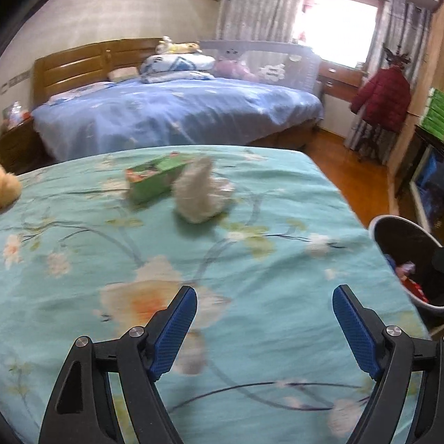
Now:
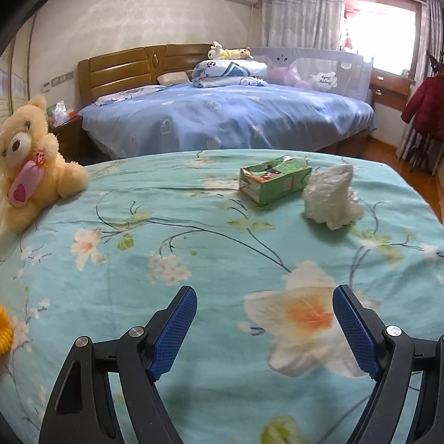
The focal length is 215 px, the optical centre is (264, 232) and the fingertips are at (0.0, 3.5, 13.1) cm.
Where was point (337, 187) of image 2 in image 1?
[193, 180]
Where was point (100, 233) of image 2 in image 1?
[21, 238]
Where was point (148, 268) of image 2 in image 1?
[46, 265]
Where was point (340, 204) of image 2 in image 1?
[198, 197]
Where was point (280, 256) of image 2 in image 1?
[139, 251]
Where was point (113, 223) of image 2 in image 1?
[31, 228]
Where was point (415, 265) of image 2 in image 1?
[289, 259]
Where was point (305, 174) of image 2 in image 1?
[182, 169]
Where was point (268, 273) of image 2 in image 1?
[125, 267]
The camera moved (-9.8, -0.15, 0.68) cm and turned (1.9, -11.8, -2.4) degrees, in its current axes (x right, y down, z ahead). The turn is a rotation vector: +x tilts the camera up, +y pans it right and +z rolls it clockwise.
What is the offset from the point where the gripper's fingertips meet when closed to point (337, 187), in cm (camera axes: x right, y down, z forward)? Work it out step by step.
In image 1: (193, 180)
Lens distortion: too large to triangulate
Estimated depth ≈ 20.3 cm
Right of the camera ≈ 7.2 cm
Down from the camera ≈ -4.5 cm
From the fingertips = (right, down, depth) - fingertips = (7.2, -4.5, 20.3) - (0.0, 3.5, 13.1) = (7.2, -8.0, 7.2) cm
Between the fingers? no
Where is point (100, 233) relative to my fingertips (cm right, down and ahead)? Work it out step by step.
In image 1: (21, 238)
Lens distortion: too large to triangulate
Estimated depth ≈ 19.8 cm
Right of the camera ≈ -19.4 cm
Down from the camera ≈ 0.2 cm
From the fingertips = (right, down, depth) - fingertips = (-19.4, 0.2, 19.8) - (0.0, 3.5, 13.1) = (-19.4, -3.3, 6.7) cm
Between the fingers? no
